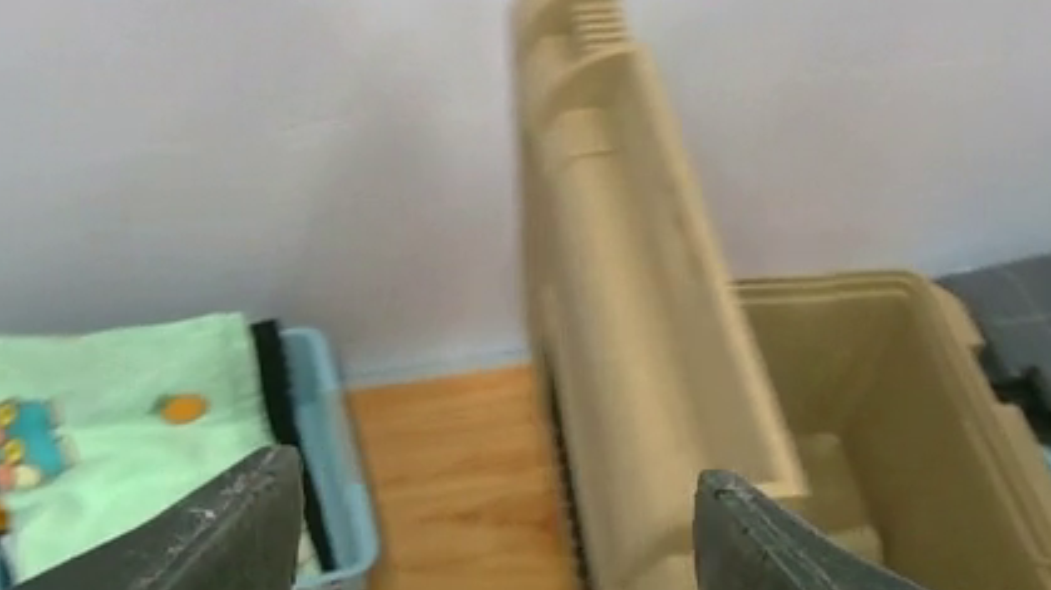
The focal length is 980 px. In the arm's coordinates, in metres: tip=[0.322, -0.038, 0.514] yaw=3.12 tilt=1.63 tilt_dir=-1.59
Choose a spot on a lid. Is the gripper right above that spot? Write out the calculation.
Lid: pixel (620, 302)
Spot straight below the gripper: below the image
Error right in the image ~ 0.042 m
Error up in the image ~ 0.150 m
Image right, in the arm's axes = (cos(yaw), sin(yaw)) = (cos(3.12), sin(3.12)) = (-1.000, 0.022)
Image up, in the arm's axes = (-sin(yaw), cos(yaw)) = (-0.022, -1.000)
Move = error right * image right + error up * image up = 0.042 * (-1.000, 0.022) + 0.150 * (-0.022, -1.000) = (-0.045, -0.149) m
New position = tip + move = (0.322, -0.038) + (-0.045, -0.149) = (0.277, -0.187) m
Distance to move = sqrt((-0.045)**2 + (-0.149)**2) = 0.156 m
Lined up (within 0.02 m)? 0.156 >= 0.02, so no
